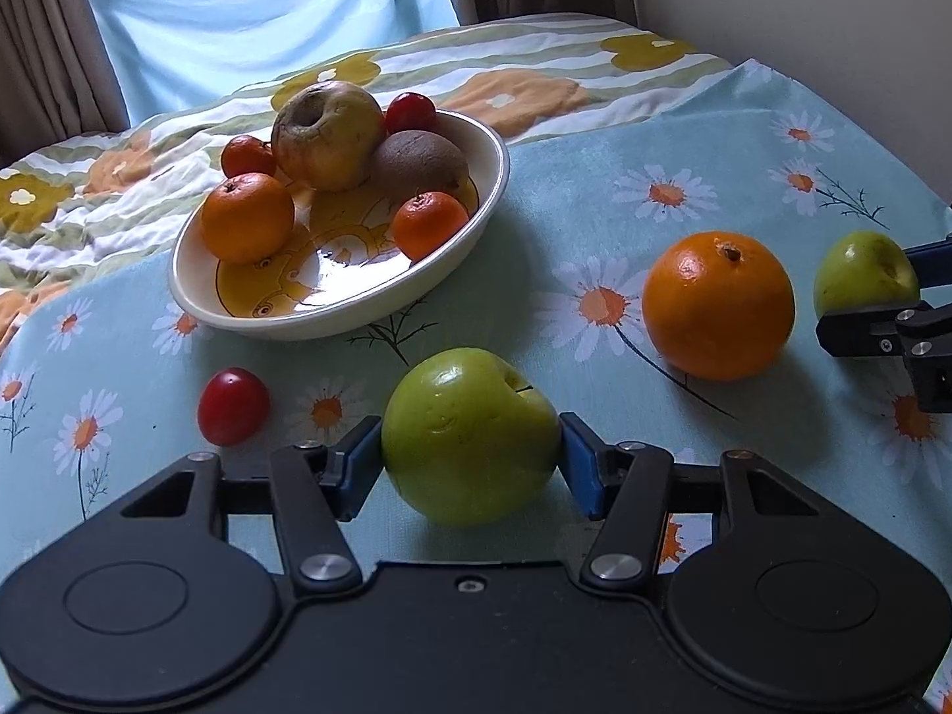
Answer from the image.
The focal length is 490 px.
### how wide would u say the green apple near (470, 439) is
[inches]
1.9in

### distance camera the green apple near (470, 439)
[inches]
4.7in

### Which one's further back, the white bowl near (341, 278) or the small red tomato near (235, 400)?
the white bowl

